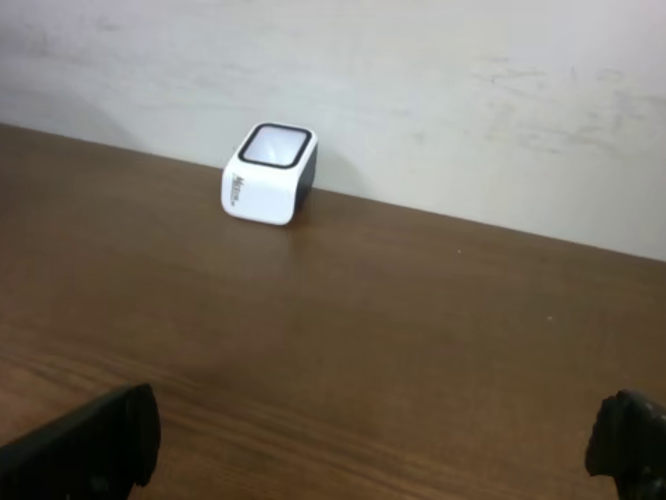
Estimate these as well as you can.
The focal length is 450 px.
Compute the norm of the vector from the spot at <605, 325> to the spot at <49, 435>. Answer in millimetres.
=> approximately 472 millimetres
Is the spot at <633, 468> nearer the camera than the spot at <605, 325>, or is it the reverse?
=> the spot at <633, 468>
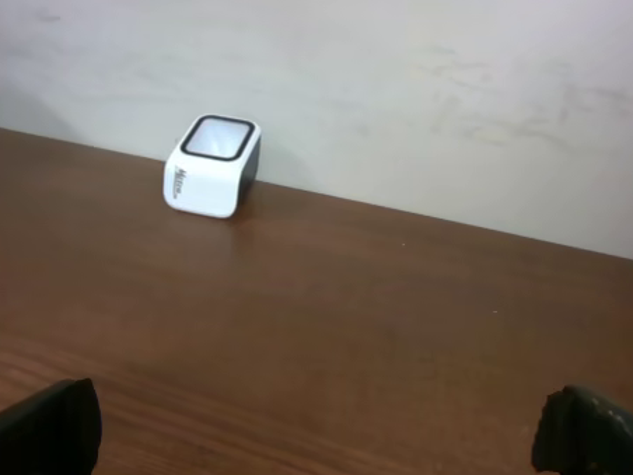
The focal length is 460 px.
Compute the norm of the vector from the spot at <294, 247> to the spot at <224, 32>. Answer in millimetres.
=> approximately 294 millimetres
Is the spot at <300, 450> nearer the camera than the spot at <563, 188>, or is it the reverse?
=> the spot at <300, 450>
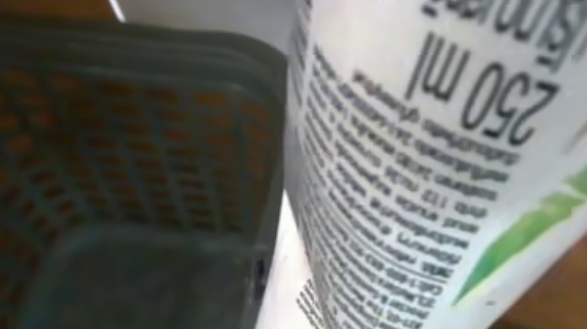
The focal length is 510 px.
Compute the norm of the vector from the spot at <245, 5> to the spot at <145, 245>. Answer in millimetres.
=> approximately 308 millimetres
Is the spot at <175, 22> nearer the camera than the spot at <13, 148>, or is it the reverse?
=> the spot at <13, 148>
